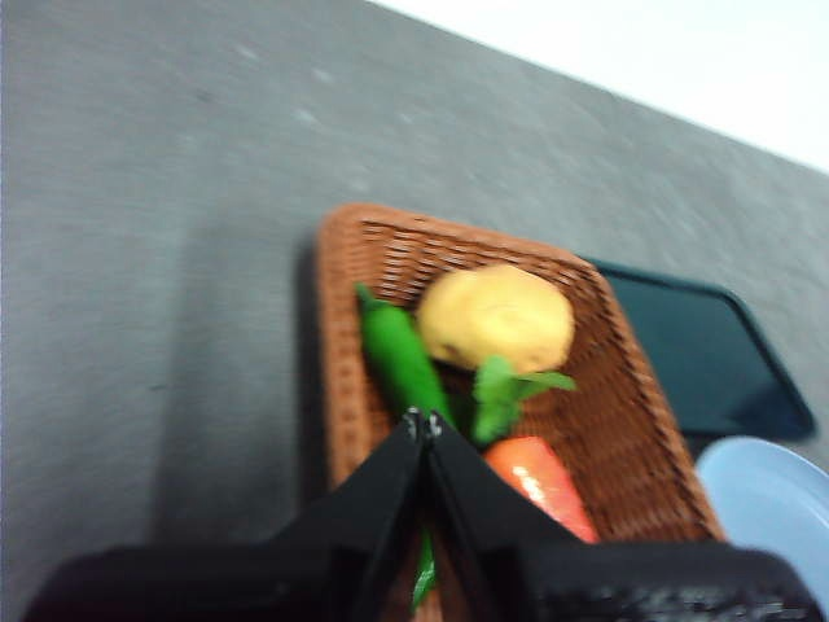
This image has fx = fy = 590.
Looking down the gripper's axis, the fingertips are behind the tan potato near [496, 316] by 6.9in.
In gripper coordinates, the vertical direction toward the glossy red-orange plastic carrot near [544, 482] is down.
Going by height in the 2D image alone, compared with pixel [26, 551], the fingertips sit higher.
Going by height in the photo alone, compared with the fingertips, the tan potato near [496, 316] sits higher.
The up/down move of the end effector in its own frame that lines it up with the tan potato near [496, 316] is 1.5in down.
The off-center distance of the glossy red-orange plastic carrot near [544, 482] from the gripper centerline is 2.3in to the right.
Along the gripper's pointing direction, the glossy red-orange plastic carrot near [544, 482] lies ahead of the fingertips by 4.7in.
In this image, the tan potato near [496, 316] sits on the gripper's right.
